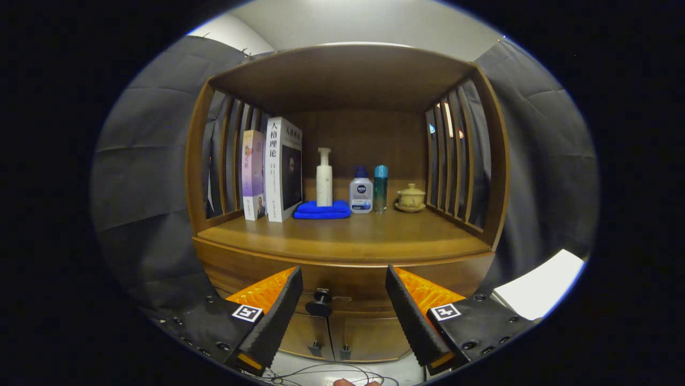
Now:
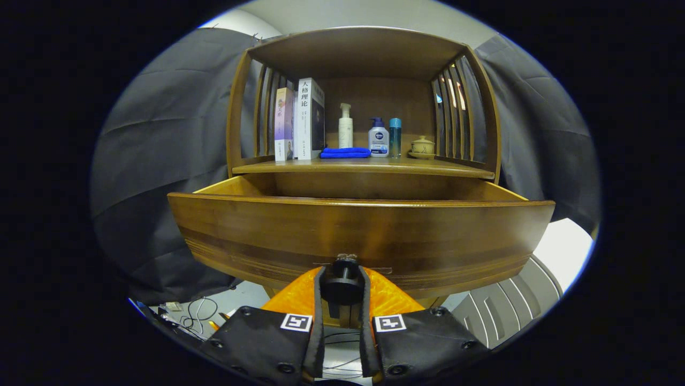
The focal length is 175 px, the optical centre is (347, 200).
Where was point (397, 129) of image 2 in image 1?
[383, 179]
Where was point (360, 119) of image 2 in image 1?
[342, 164]
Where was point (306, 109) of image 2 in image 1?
[275, 160]
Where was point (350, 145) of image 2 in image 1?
[329, 199]
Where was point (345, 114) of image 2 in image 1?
[324, 161]
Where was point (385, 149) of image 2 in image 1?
[368, 204]
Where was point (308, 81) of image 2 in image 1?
[278, 122]
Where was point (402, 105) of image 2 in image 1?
[390, 143]
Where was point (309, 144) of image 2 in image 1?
[280, 204]
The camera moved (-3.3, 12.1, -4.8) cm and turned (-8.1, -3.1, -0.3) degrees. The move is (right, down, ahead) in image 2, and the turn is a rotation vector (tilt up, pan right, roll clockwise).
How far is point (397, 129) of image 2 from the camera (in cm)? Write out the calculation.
Same point in image 1: (383, 179)
Lens distortion: too large to triangulate
Depth by eye ~ 47.8 cm
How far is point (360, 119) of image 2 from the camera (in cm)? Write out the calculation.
Same point in image 1: (342, 164)
Lens distortion: too large to triangulate
Depth by eye ~ 57.4 cm
